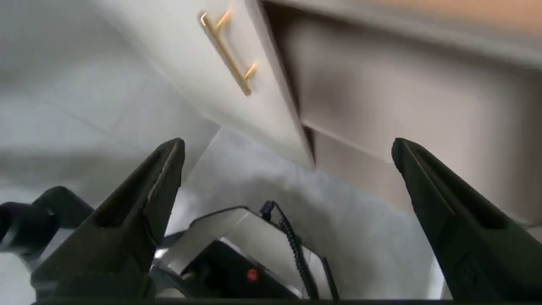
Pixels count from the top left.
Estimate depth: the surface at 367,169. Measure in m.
~0.759 m
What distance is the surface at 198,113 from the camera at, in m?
~0.886 m
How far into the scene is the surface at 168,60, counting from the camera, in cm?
~55.1 cm
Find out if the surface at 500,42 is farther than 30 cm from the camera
no
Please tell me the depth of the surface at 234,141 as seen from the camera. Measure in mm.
~1009 mm
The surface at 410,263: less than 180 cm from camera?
yes
